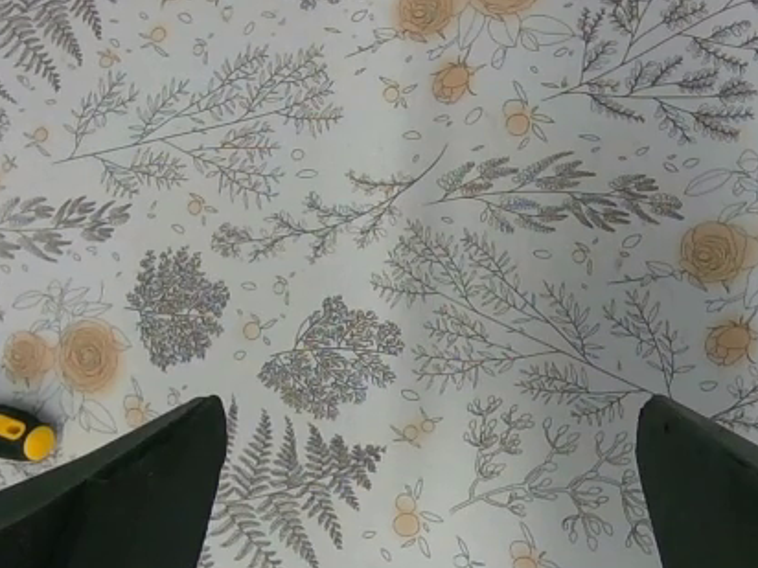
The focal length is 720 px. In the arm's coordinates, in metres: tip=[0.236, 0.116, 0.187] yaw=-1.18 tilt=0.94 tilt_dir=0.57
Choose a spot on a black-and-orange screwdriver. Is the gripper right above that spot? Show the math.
Black-and-orange screwdriver: at (2, 431)
Going straight down, the gripper lands at: (534, 383)
Offset right in the picture ~ -0.268 m
Offset up in the picture ~ -0.025 m
Picture right, in the arm's axes = (cos(yaw), sin(yaw)) = (cos(-1.18), sin(-1.18)) = (0.381, -0.925)
Picture up, in the arm's axes = (-sin(yaw), cos(yaw)) = (0.925, 0.381)
Move = offset right * picture right + offset up * picture up = -0.268 * (0.381, -0.925) + (-0.025) * (0.925, 0.381) = (-0.125, 0.238) m
Target = tip + move = (0.236, 0.116) + (-0.125, 0.238) = (0.111, 0.354) m
Length of the move = sqrt((-0.125)**2 + 0.238**2) = 0.269 m
Lined up (within 0.02 m)? 0.269 >= 0.02, so no
